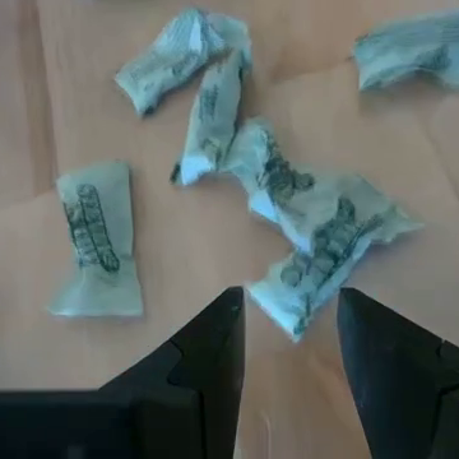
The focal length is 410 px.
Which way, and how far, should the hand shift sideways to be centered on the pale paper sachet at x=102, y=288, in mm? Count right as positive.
-58
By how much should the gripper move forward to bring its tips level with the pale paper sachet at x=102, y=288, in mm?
19
